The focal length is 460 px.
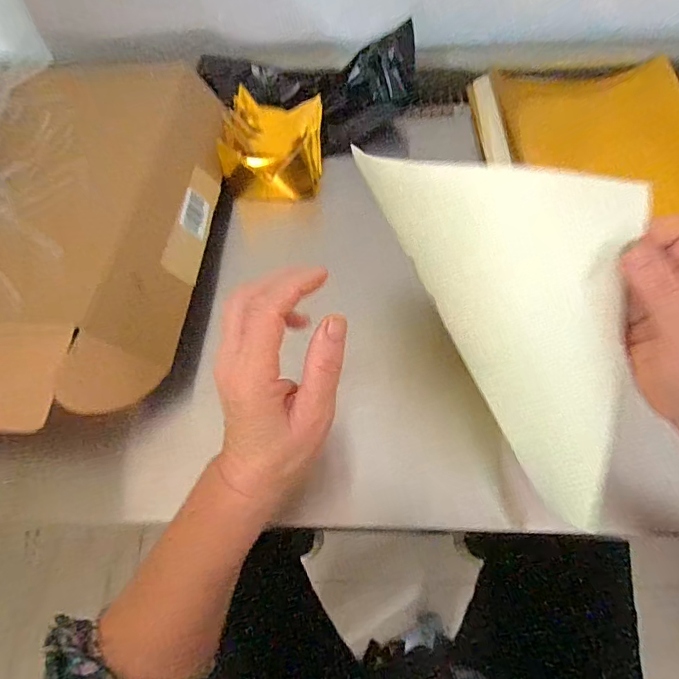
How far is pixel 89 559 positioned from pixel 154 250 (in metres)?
0.529

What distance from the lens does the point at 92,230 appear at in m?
0.401

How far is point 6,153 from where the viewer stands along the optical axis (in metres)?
0.446

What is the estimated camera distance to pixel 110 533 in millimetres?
710

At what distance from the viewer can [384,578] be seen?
0.940m

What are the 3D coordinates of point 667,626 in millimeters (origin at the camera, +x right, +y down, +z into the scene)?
(469, 411, 655)

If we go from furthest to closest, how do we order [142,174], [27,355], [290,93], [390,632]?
[390,632] → [290,93] → [142,174] → [27,355]

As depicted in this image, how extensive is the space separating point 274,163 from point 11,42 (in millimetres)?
404

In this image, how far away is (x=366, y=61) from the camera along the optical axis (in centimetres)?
55.5

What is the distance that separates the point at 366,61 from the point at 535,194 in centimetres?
39.5

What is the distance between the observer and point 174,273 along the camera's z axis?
0.423m

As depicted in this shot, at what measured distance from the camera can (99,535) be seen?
697 mm

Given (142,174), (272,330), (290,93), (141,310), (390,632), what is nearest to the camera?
(272,330)

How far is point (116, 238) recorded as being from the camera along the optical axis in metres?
0.404

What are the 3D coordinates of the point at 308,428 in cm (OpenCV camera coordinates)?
(-1.8, 5.2, 26.6)

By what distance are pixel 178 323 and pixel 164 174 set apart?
0.159 meters

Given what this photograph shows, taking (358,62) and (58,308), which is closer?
(58,308)

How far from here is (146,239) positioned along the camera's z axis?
415mm

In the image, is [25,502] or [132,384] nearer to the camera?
[132,384]

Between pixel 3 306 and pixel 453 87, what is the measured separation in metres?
0.560

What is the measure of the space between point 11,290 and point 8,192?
0.379ft

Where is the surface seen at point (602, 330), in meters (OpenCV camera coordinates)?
(0.155, -0.005, 0.269)
